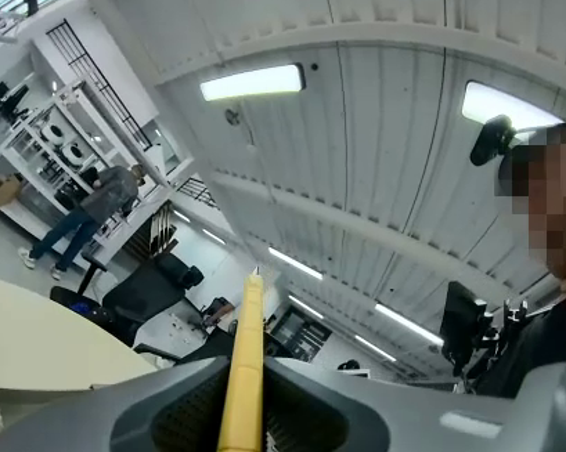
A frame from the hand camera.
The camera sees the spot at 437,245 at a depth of 2.102 metres.
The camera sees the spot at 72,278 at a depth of 1.795 metres.
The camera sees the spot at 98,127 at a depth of 5.931 metres.
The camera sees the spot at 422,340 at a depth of 3.669 metres.
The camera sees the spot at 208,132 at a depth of 3.157 metres.
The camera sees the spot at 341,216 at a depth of 2.688 metres.
